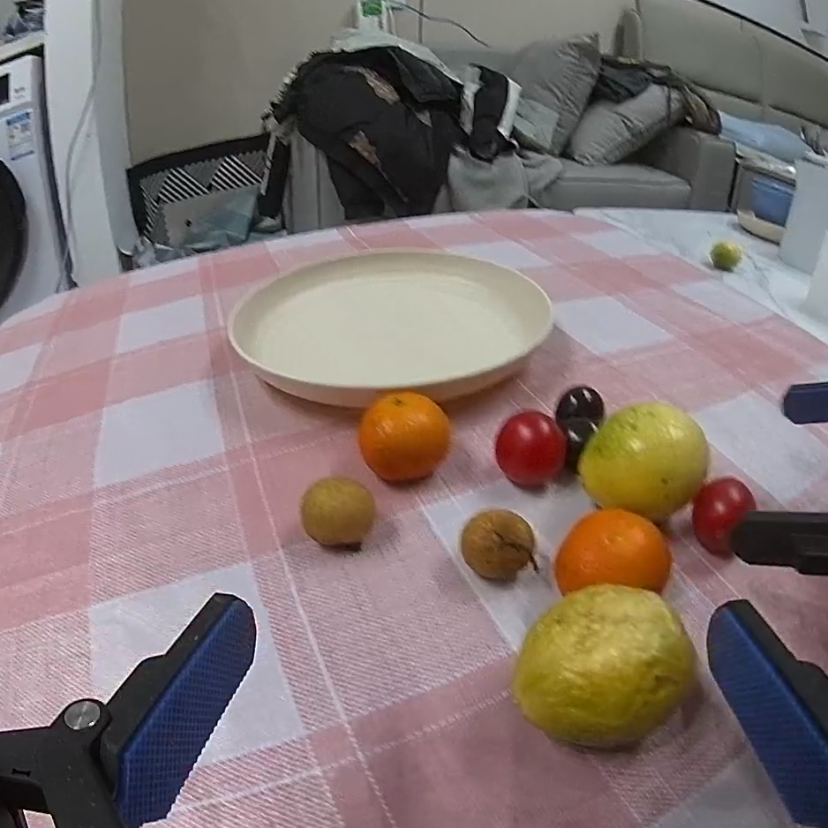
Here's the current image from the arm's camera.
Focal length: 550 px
Operator: If the red tomato @ (x=530, y=444) were picked up and set down right beside the yellow fruit @ (x=605, y=667), would it have moved mostly away from the camera or toward the camera?
Robot: toward the camera
Operator: Suppose the red tomato @ (x=530, y=444) and the yellow fruit @ (x=605, y=667) were shifted, keeping their distances from the camera, so it looked straight through both. Which would be in front, the yellow fruit @ (x=605, y=667) or the red tomato @ (x=530, y=444)?
Robot: the yellow fruit
